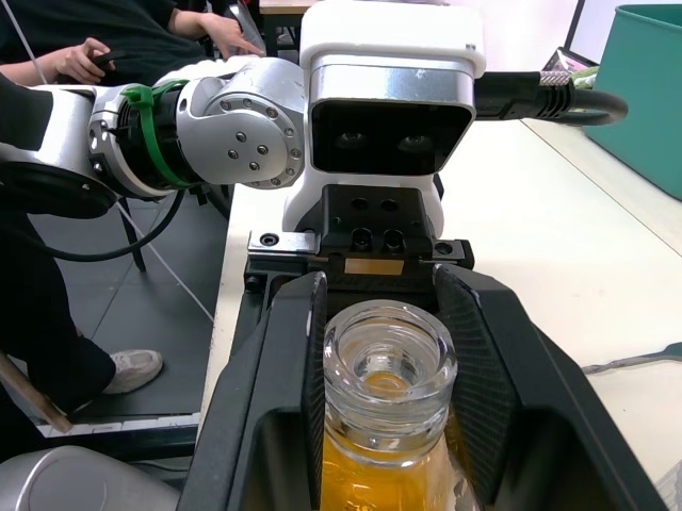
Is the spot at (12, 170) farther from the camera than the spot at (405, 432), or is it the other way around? the spot at (12, 170)
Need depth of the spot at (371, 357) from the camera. 8.9 cm
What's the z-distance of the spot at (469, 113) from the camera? 10.1 cm
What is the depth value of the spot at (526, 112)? 13.6 cm
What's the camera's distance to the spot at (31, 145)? 22.3 cm
